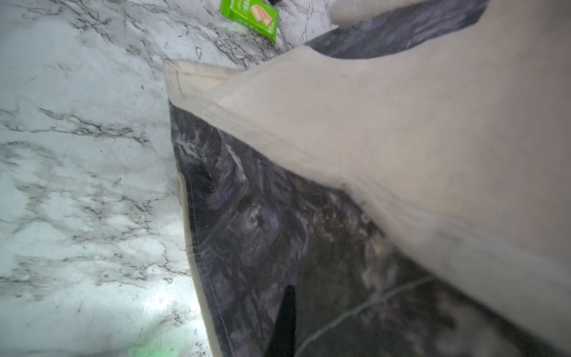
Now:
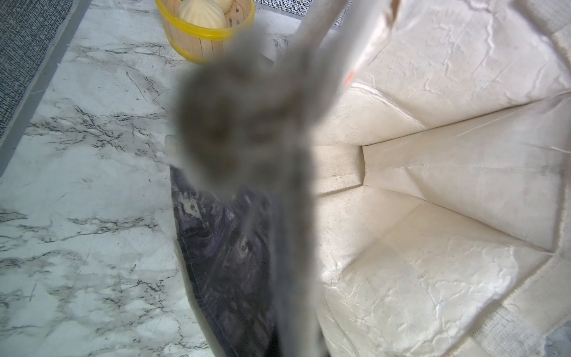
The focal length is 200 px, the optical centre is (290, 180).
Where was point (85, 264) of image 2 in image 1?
[60, 165]
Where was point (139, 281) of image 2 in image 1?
[124, 197]
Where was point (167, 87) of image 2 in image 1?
out of view
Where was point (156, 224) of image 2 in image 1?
[147, 139]
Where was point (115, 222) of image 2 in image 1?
[98, 126]
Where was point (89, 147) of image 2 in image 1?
[67, 25]
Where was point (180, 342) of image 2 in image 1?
[165, 265]
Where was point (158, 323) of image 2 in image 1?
[142, 243]
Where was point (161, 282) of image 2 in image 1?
[149, 203]
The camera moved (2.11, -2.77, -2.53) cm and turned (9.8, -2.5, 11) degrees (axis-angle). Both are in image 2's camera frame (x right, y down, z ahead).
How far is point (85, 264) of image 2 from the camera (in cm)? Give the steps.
In image 1: (60, 165)
Lens distortion: small, but non-square pixels can throw off triangulation
Depth ≈ 24.0 cm
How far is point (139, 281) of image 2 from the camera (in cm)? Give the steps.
In image 1: (124, 197)
Lens distortion: small, but non-square pixels can throw off triangulation
Depth ≈ 24.7 cm
